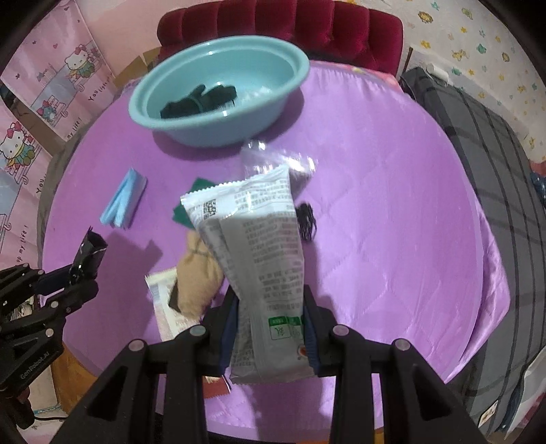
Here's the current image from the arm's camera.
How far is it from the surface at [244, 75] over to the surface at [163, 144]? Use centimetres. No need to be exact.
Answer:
Around 20cm.
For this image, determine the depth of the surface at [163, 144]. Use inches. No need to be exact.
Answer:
It's 12in away.
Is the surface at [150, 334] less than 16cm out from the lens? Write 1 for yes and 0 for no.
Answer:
0
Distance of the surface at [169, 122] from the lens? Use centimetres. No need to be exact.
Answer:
Around 19cm.
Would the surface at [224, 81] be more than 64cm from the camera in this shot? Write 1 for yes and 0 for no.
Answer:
0
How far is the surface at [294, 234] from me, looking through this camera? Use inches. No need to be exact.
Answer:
It's about 4in away.
